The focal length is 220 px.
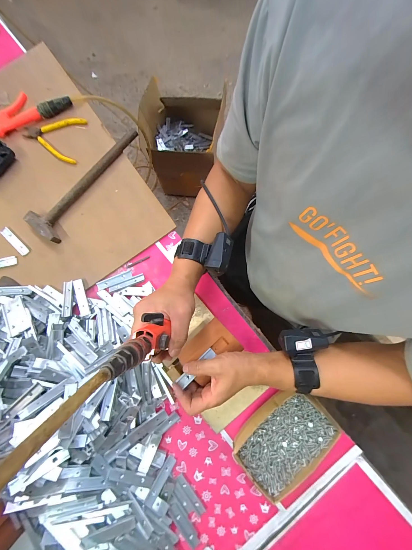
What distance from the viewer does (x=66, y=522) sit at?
36.6 cm

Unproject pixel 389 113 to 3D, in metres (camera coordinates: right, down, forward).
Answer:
(0.136, -0.119, 0.166)

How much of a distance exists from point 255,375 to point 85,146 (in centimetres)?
60.1

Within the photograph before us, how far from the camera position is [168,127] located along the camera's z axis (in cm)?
105.2

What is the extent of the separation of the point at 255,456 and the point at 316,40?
56.4 centimetres

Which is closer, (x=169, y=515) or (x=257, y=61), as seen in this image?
(x=257, y=61)

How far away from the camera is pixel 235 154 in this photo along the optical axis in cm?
34.1

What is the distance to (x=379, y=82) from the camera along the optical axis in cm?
16.2

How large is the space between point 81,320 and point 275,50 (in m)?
0.50

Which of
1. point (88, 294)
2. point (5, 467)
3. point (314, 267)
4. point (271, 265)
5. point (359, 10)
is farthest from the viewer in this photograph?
point (88, 294)

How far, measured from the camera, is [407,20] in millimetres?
142

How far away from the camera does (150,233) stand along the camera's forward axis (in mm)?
498

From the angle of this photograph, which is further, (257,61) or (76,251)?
(76,251)

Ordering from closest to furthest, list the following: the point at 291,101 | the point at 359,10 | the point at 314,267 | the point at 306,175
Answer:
1. the point at 359,10
2. the point at 291,101
3. the point at 306,175
4. the point at 314,267

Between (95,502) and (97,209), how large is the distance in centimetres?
54.7

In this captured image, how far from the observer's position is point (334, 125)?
199 millimetres

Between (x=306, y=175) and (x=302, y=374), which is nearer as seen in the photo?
(x=306, y=175)

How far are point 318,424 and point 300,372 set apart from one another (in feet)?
0.45

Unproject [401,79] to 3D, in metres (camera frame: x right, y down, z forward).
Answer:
(0.134, -0.133, 0.153)

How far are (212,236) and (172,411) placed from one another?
1.164ft

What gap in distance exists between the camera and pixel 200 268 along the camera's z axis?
14.82 inches

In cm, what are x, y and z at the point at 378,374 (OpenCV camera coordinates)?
(24.3, 14.1, 31.5)

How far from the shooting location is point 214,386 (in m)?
0.35
